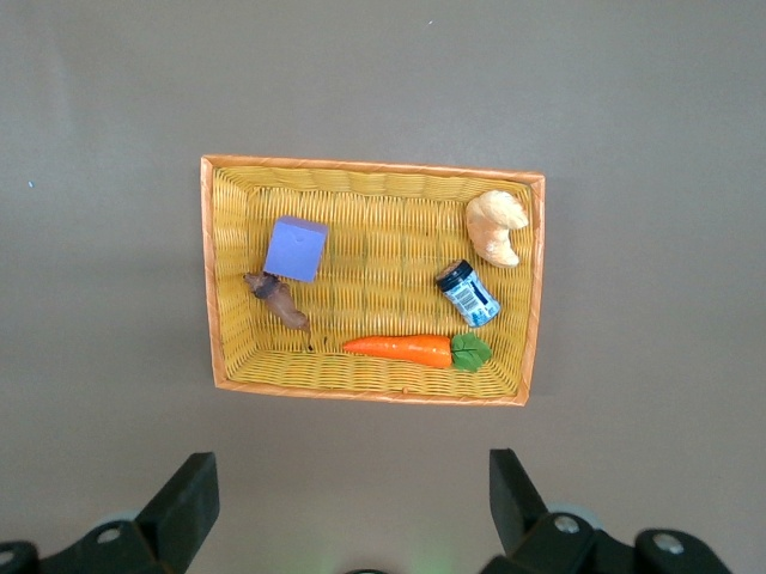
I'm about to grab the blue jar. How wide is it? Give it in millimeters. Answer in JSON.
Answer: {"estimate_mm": 42}
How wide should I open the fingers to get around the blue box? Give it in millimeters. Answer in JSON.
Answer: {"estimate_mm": 60}
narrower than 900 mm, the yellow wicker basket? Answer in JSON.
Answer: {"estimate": true}
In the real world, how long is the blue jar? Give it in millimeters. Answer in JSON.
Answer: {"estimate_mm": 83}
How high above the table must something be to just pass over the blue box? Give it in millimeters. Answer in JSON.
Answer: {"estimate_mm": 64}
